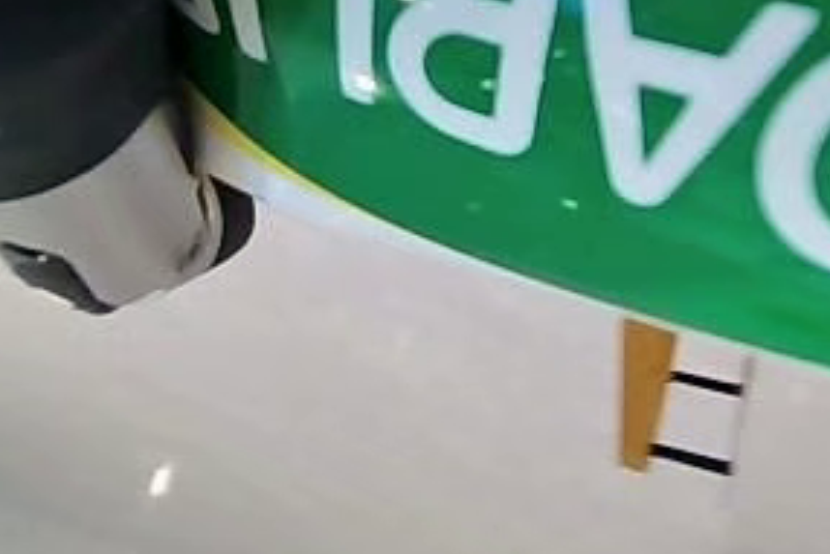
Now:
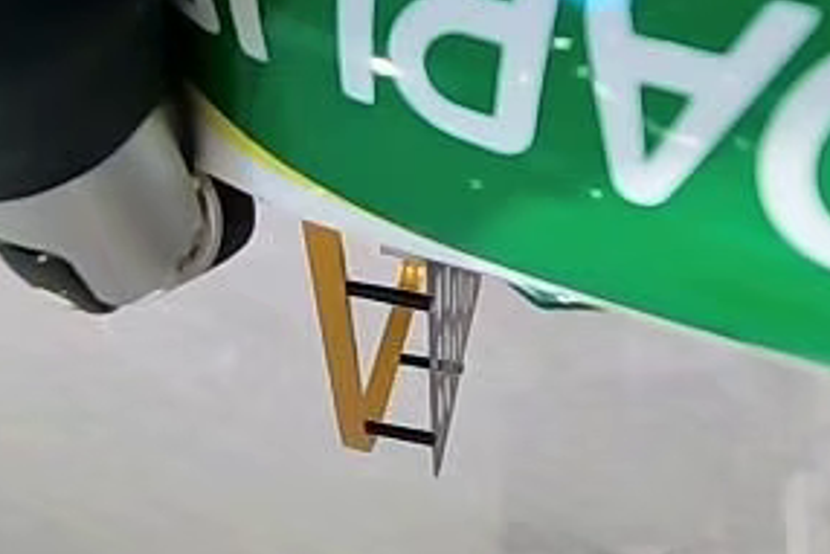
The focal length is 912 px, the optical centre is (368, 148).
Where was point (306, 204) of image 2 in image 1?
on the gripper
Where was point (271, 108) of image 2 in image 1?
on the gripper
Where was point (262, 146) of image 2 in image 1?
on the gripper
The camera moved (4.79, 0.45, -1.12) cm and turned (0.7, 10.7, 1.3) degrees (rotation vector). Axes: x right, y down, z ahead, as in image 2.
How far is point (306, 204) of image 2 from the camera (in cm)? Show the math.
Same point in image 1: it moves with the camera, so can't triangulate
Estimated depth ≈ 8.8 cm
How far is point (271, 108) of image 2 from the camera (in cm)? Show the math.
Same point in image 1: it moves with the camera, so can't triangulate
Estimated depth ≈ 9.0 cm
